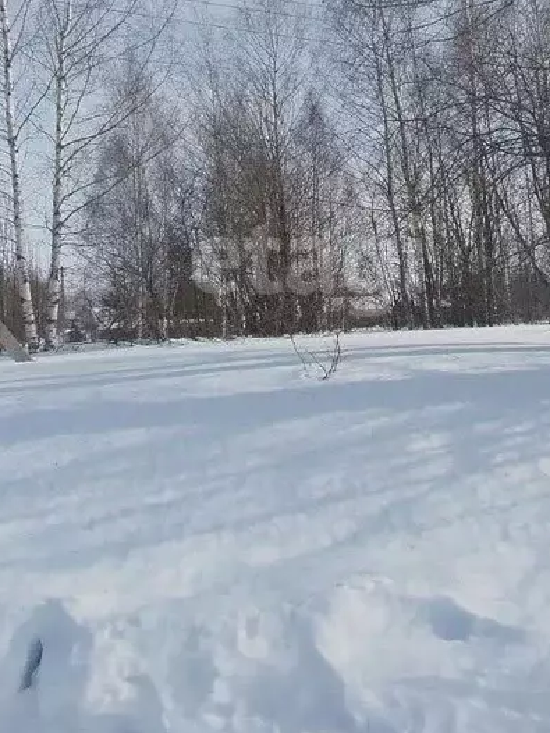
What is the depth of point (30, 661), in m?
2.29
